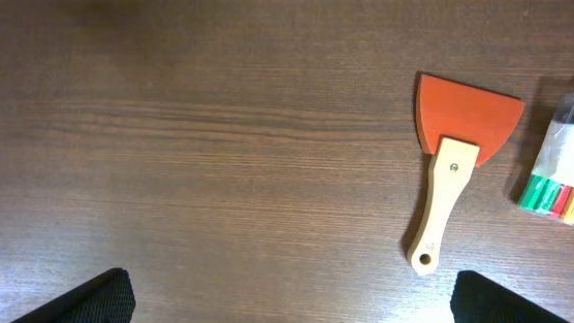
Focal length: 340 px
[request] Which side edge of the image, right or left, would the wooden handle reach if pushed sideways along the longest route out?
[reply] left
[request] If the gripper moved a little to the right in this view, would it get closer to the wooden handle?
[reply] yes
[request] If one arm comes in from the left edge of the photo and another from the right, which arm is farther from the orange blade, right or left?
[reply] left
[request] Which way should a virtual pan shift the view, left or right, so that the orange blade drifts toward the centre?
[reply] right
